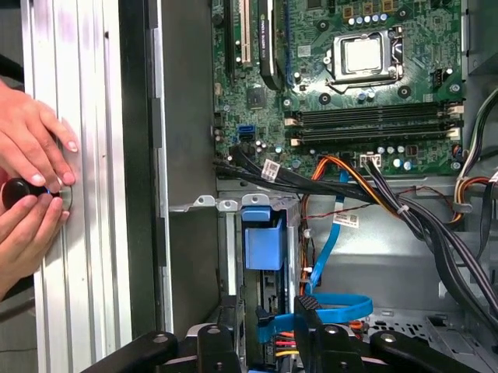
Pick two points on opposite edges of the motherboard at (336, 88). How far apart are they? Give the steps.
Real span ~ 24.7 cm
Opposite edges: (215, 88), (464, 88)
Apparent span = 464 - 215 = 249 px
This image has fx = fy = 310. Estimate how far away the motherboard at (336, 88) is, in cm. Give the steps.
Distance = focal length * real span / apparent span = 310 * 24.7 / 249 = 30.8 cm
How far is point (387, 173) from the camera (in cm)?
30.5
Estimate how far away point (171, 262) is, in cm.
20.4
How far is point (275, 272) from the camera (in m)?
0.199
